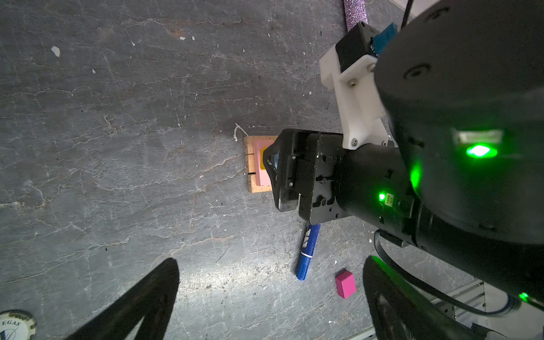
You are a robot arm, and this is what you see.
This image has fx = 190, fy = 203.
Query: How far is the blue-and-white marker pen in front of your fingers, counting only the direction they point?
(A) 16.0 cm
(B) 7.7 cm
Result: (A) 16.0 cm
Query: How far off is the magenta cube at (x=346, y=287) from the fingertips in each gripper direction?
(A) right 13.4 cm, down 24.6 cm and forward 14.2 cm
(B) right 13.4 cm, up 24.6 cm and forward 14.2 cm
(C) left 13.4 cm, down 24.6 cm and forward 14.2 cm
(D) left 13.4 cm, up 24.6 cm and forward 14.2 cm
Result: (A) right 13.4 cm, down 24.6 cm and forward 14.2 cm
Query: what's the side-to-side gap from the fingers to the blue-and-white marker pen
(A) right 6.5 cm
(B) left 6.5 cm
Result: (A) right 6.5 cm
